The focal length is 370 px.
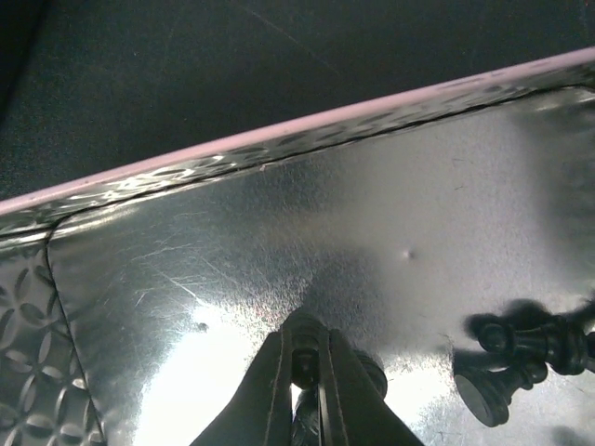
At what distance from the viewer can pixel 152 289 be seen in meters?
0.11

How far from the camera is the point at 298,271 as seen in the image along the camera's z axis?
0.351ft

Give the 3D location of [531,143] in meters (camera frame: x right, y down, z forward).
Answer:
(0.068, -0.023, 0.103)

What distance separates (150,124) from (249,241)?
0.04m

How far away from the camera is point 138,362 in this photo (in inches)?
4.33

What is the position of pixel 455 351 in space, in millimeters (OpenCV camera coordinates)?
(49, 38, 109)

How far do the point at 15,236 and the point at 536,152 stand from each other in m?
0.14

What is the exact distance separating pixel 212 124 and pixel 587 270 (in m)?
0.12

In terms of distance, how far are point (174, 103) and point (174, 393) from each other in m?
0.09

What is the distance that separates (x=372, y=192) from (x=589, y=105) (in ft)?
0.22

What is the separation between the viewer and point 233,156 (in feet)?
0.24

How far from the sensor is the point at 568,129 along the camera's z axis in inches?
4.05

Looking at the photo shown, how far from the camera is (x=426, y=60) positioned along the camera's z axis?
0.10 m

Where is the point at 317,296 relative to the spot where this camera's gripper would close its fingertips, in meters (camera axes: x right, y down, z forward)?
(0.004, -0.012, 0.012)

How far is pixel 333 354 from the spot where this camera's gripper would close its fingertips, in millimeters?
22

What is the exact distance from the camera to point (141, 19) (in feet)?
0.34

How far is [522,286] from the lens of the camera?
10.7cm

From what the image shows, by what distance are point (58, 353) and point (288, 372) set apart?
0.07 m

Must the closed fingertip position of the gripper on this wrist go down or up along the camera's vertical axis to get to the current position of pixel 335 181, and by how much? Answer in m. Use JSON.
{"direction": "up", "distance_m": 0.045}

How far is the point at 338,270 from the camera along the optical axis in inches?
4.21

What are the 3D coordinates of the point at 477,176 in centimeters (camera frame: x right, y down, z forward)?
(5.3, -1.4, 10.4)

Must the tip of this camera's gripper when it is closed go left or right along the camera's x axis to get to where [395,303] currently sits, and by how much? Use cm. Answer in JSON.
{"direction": "right", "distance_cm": 2.7}
